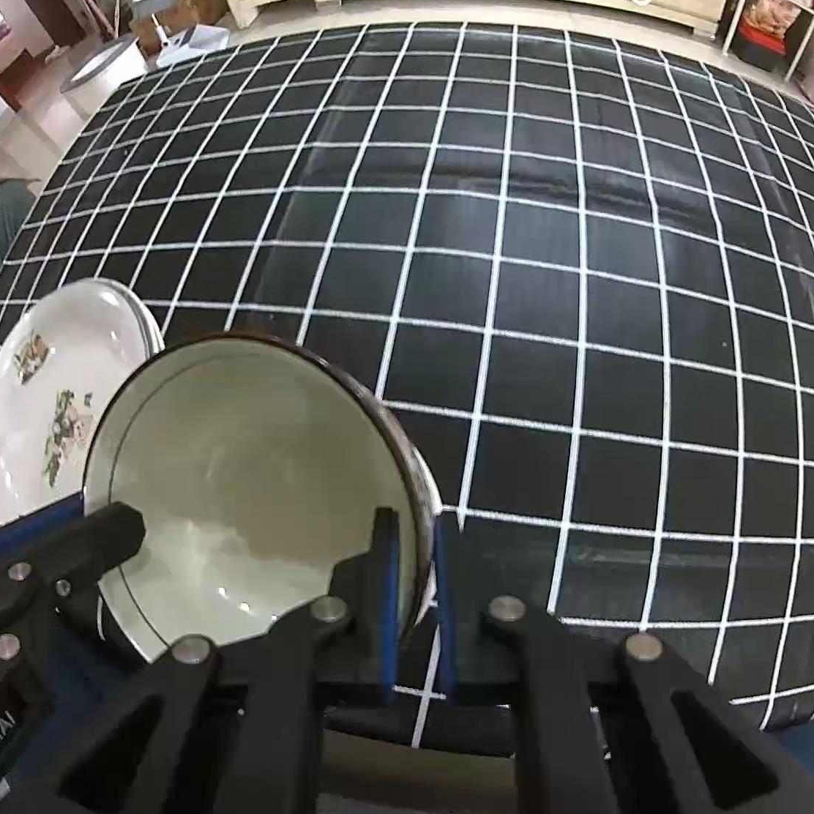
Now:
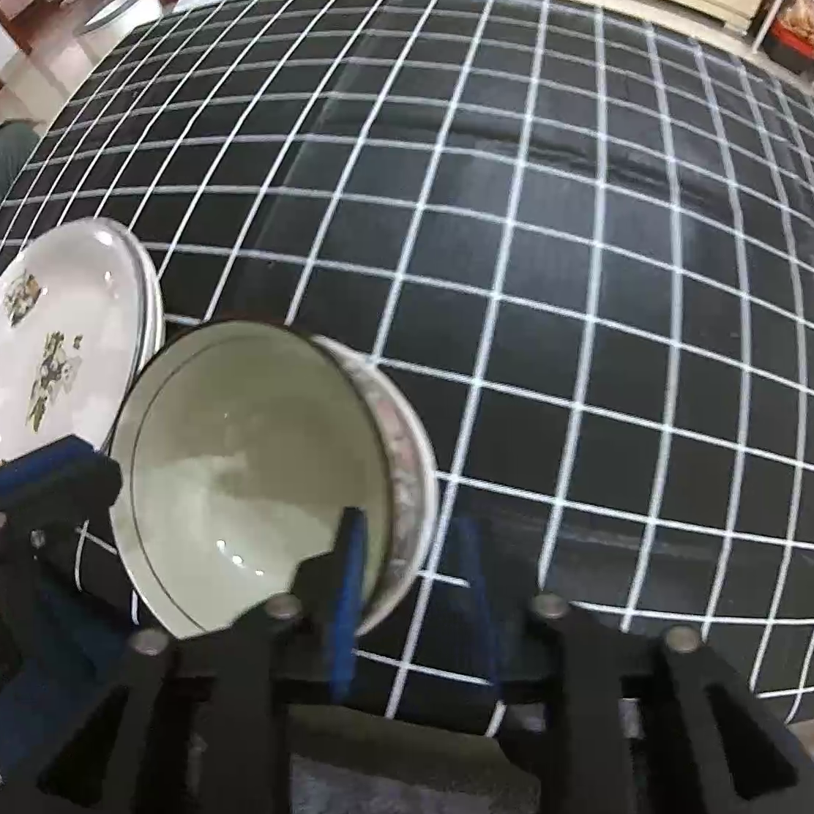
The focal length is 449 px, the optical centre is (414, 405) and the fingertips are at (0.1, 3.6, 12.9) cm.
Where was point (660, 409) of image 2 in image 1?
[659, 425]
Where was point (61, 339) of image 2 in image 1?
[71, 397]
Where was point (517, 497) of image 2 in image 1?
[524, 524]
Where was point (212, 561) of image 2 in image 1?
[217, 610]
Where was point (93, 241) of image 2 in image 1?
[97, 301]
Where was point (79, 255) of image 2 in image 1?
[84, 314]
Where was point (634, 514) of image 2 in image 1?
[640, 530]
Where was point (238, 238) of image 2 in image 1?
[237, 292]
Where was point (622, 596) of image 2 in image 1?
[636, 610]
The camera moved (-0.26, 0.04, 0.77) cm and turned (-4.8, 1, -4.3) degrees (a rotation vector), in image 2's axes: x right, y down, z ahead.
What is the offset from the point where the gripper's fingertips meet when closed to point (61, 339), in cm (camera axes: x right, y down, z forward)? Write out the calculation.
In image 1: (71, 397)
Lens distortion: too large to triangulate
Estimated depth ≈ 21.1 cm
Right of the camera ≈ -21.8 cm
Down from the camera ≈ -4.1 cm
Offset = (right, down, depth) - fingertips = (-21.8, -4.1, 21.1) - (0.1, 3.6, 12.9) = (-21.9, -7.7, 8.2) cm
Between the fingers? no
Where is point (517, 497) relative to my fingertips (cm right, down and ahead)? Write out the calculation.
In image 1: (524, 524)
Lens distortion: too large to triangulate
Estimated depth ≈ 20.0 cm
Right of the camera ≈ 4.7 cm
Down from the camera ≈ 4.2 cm
Offset = (right, down, depth) - fingertips = (4.7, 4.2, 20.0) - (0.1, 3.6, 12.9) = (4.6, 0.6, 7.1) cm
Between the fingers? no
